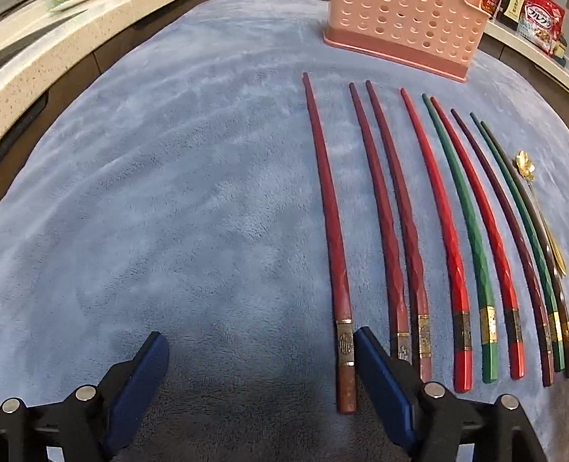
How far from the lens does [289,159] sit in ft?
0.551

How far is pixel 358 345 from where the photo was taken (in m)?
0.108

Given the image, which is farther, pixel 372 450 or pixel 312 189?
pixel 312 189

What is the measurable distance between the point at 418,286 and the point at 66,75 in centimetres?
38.9

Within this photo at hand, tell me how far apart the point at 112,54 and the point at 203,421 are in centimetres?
44.5

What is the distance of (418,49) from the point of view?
259 mm

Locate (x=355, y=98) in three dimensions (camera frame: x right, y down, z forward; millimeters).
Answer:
(58, -106, 211)

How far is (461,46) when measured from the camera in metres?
0.242

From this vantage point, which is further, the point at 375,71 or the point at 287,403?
the point at 375,71

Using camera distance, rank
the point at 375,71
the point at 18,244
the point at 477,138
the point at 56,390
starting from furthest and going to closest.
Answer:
the point at 375,71, the point at 477,138, the point at 18,244, the point at 56,390

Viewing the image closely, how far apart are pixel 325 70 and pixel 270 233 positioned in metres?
0.185

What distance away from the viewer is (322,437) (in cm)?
9.4

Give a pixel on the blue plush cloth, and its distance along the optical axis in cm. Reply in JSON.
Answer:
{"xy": [161, 211], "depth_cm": 14.3}

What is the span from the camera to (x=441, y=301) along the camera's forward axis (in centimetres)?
12.9

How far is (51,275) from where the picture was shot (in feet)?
0.389

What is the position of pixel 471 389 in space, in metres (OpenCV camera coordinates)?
(0.093, 0.072, 0.103)

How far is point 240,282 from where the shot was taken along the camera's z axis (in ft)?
0.415

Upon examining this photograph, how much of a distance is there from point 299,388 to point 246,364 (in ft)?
0.078

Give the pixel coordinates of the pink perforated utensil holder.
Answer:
(403, 19)
